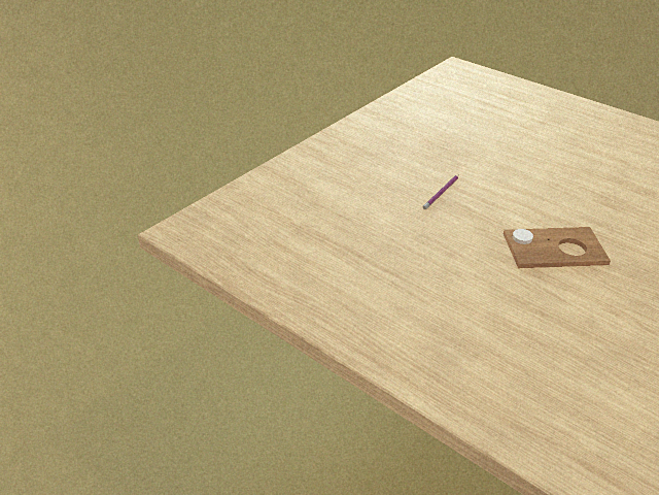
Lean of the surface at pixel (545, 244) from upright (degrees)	90
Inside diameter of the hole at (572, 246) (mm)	43
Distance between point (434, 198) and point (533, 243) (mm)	189
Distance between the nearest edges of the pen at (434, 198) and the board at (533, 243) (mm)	132
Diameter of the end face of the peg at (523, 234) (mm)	31
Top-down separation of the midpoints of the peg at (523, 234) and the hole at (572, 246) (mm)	77
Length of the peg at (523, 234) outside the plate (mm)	7
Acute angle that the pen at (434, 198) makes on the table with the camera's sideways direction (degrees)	55
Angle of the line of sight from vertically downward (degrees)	52
